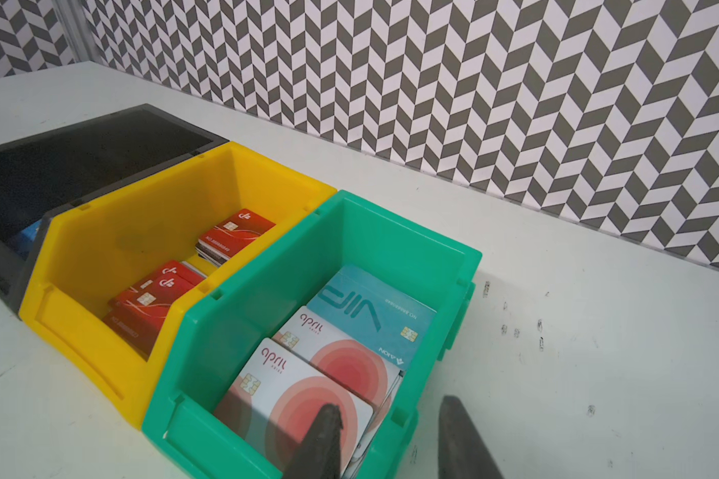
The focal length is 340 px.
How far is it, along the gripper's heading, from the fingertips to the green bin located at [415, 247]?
approx. 167 mm
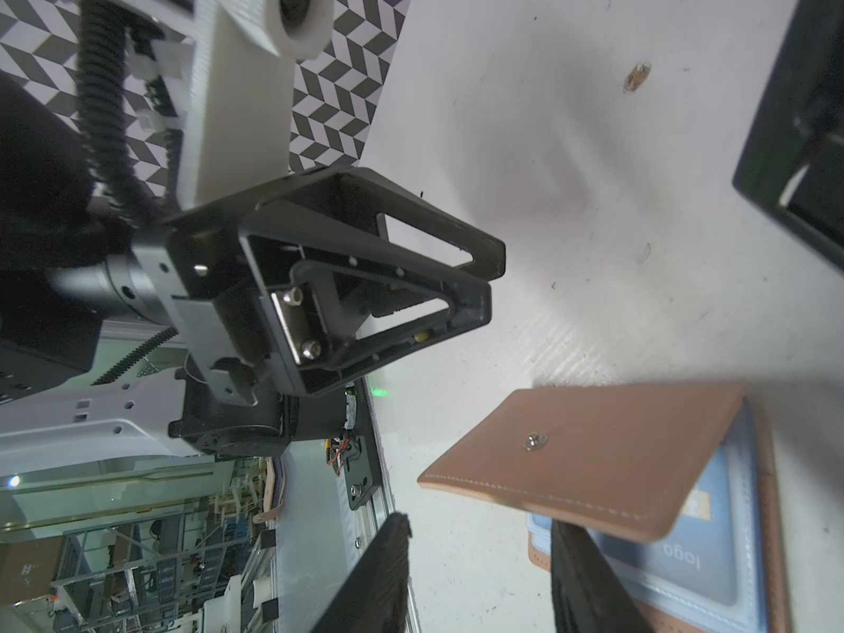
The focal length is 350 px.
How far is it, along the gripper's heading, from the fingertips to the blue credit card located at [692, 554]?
approx. 15 mm
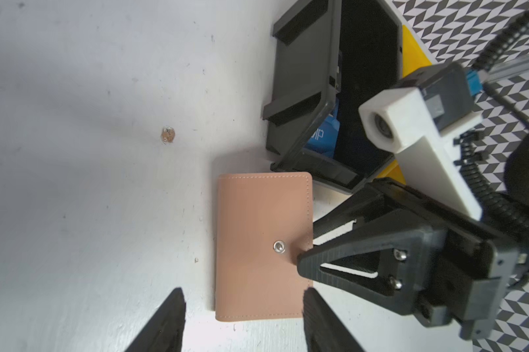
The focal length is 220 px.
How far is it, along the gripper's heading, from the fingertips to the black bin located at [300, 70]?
approx. 146 mm
